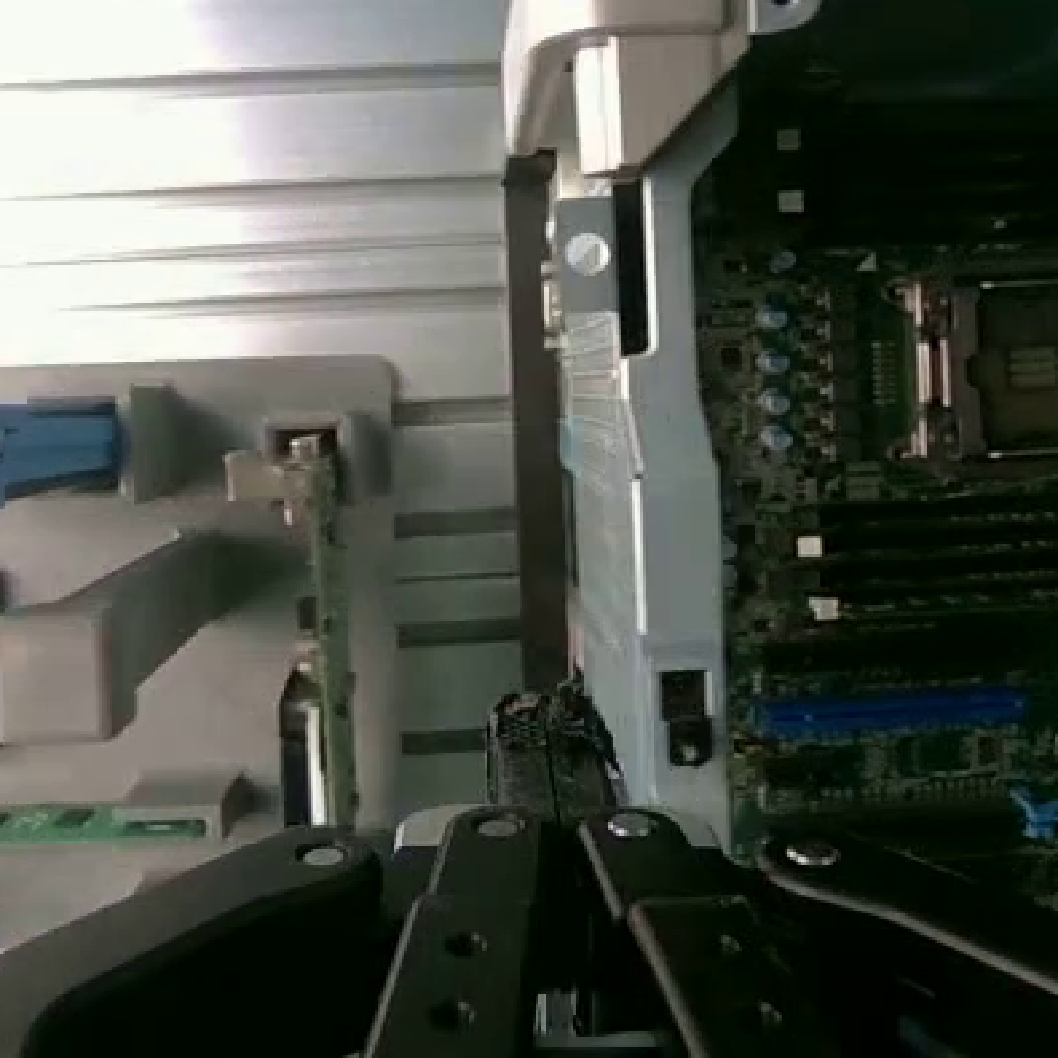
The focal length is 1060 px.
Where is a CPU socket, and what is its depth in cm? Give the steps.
Location: (1029, 346)
Edge pixels: (1029, 259), (1032, 455)
Span in the image = sqrt((1032 - 1029)**2 + (455 - 259)**2) = 196 px
Actual span ~ 6.7 cm
Depth = focal length * actual span / span in the image = 1060 * 6.7 / 196 = 36.2 cm
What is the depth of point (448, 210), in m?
0.38
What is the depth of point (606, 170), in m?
0.22
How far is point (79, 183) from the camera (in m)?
0.37
